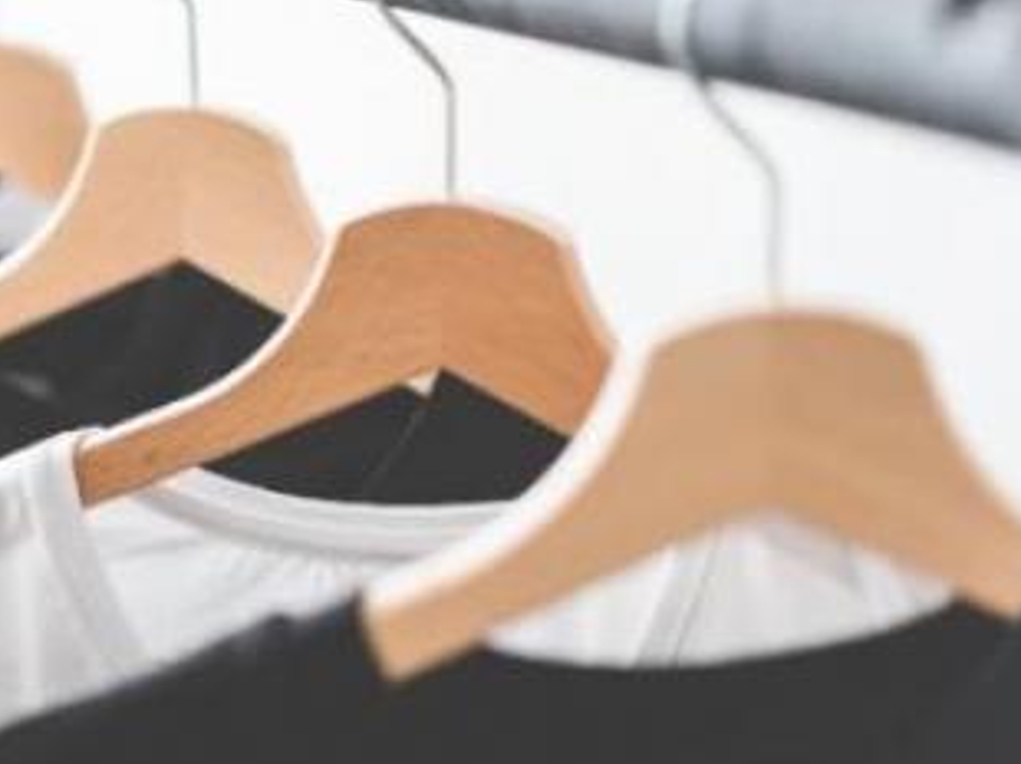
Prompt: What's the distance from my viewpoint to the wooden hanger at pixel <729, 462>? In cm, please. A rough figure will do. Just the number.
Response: 126

